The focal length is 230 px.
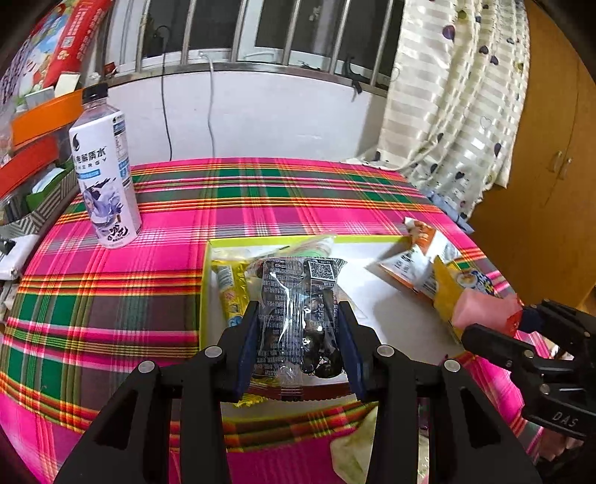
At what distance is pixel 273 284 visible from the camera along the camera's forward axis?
115 millimetres

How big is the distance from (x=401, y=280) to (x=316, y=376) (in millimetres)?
165

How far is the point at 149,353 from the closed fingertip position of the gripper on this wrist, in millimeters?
125

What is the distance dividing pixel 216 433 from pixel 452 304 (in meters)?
0.206

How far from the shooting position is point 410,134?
0.505 metres

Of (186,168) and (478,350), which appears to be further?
(186,168)

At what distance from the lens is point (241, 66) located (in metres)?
0.450

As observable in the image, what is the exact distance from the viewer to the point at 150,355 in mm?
139

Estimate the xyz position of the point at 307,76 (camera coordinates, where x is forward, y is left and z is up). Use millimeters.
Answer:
(508, -32, 488)

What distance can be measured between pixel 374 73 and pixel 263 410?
2.696 ft

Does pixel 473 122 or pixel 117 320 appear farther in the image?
pixel 473 122

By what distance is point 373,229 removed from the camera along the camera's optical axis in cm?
31.9

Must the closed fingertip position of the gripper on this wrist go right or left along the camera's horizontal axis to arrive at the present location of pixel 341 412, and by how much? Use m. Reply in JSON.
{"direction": "right", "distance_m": 0.033}

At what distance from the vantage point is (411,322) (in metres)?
0.200

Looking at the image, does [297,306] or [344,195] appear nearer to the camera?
[297,306]

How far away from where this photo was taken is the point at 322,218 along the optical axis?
318 mm

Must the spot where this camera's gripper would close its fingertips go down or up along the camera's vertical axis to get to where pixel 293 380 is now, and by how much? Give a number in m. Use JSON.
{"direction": "down", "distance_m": 0.027}

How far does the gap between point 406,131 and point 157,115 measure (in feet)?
2.253

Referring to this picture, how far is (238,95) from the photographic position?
1.649 feet

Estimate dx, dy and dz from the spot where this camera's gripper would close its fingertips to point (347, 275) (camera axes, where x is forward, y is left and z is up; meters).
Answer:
(0.105, -0.054, 0.008)

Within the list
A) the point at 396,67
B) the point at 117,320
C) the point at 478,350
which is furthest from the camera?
the point at 396,67

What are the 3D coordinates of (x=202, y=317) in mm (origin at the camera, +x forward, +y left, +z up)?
(143, 64, -46)

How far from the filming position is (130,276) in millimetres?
188

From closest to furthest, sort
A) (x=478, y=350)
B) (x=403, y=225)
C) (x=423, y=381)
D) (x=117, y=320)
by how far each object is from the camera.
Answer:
1. (x=423, y=381)
2. (x=478, y=350)
3. (x=117, y=320)
4. (x=403, y=225)

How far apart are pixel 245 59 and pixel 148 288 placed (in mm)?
657

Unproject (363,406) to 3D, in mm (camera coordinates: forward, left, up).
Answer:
(139, -51, -119)

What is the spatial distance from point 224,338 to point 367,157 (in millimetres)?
678
